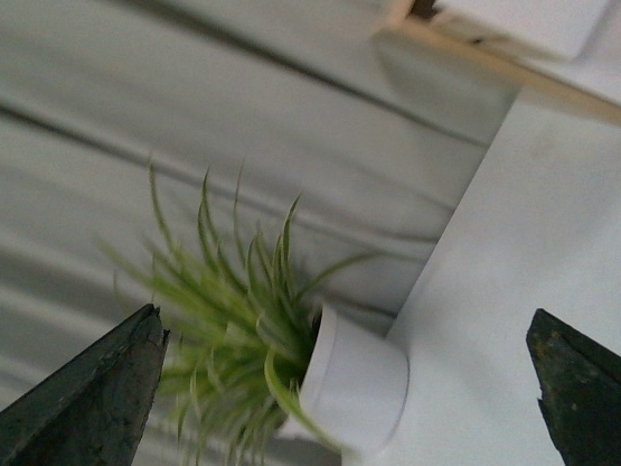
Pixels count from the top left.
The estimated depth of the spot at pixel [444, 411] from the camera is 47 cm.
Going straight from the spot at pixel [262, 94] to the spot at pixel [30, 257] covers 40 cm.
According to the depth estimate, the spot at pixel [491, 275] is 48 cm from the camera.
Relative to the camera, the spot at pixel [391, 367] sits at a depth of 57 cm.
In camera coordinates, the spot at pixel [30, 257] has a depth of 62 cm.
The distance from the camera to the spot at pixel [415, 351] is 59 cm.
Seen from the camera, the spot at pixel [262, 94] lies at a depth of 55 cm.
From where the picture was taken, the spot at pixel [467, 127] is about 59 cm away.
